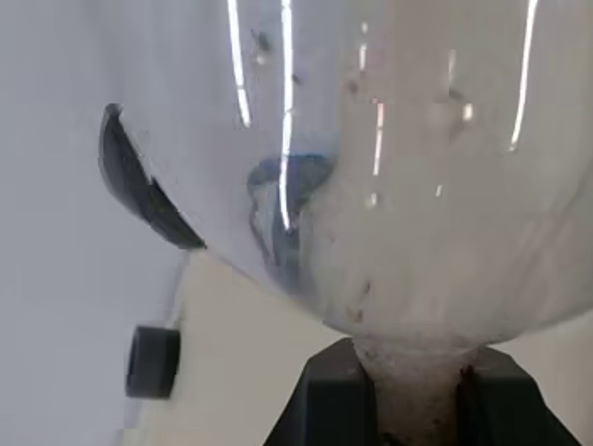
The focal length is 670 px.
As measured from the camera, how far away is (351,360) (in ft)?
0.258

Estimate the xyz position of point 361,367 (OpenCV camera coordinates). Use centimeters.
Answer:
(0.8, 1.7, 7.7)

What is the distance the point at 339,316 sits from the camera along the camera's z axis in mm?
80

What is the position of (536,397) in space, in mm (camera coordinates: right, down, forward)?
(27, 20, 72)

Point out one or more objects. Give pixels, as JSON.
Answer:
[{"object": "wine glass", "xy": [476, 90]}]

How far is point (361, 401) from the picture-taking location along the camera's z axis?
71 mm

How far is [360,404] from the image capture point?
2.76 inches

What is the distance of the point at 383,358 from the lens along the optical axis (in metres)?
0.076

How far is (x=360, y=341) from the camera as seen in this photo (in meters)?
0.078

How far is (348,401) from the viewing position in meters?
0.071

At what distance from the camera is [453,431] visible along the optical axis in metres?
0.077

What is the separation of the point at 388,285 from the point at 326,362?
12 mm
